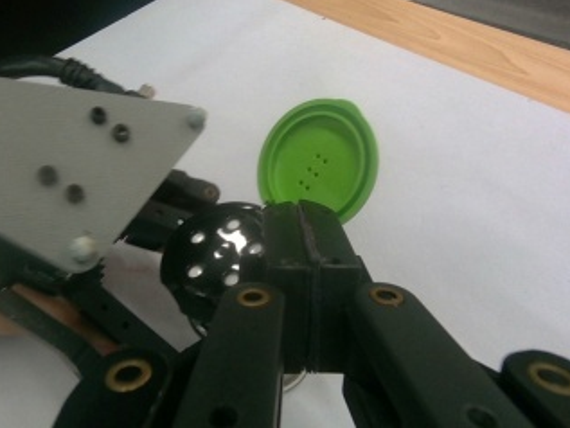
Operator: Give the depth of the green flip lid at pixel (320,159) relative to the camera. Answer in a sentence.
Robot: In this image, the depth of the green flip lid at pixel (320,159) is roughly 10.8 cm.
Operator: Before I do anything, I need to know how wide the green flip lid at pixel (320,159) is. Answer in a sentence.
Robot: The width of the green flip lid at pixel (320,159) is 3.2 cm.
